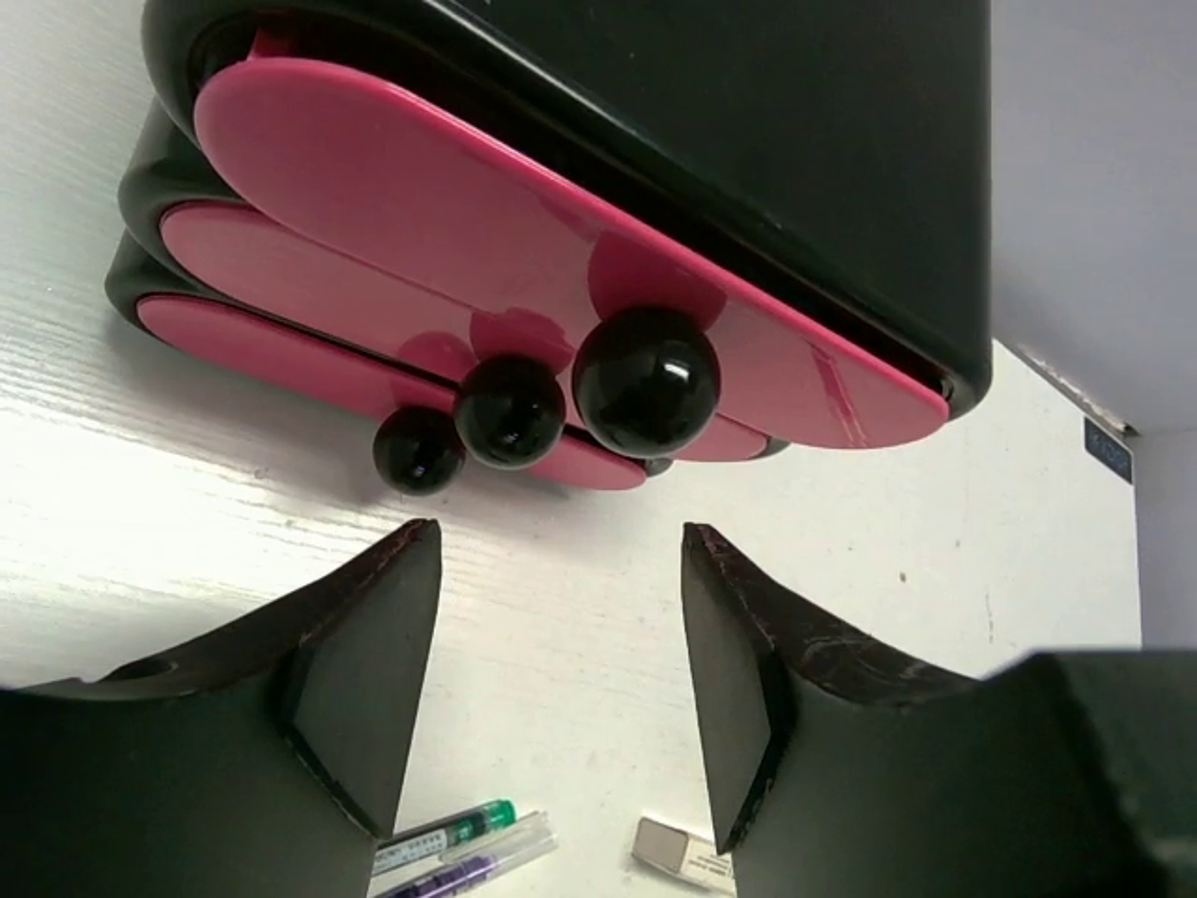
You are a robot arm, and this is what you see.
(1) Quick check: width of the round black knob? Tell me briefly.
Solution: Around 2.9 cm across.
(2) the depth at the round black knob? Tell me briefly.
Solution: Approximately 13.7 cm.
